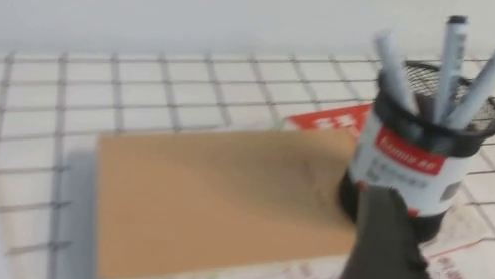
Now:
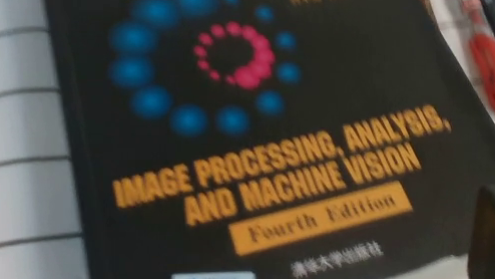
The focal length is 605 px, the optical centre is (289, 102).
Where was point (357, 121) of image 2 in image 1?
out of view
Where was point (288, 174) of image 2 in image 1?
out of view
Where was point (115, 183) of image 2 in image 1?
out of view
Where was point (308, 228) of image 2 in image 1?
out of view
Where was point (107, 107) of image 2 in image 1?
out of view
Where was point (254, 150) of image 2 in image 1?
out of view
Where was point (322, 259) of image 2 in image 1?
out of view
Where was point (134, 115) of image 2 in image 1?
out of view
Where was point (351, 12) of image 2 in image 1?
out of view
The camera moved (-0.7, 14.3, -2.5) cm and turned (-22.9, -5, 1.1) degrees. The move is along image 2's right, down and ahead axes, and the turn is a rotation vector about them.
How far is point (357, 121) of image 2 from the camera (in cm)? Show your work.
Same point in image 1: out of view, so can't triangulate
Depth by eye: about 27.6 cm
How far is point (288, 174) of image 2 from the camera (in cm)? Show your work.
Same point in image 1: out of view, so can't triangulate
Depth by eye: about 25.9 cm
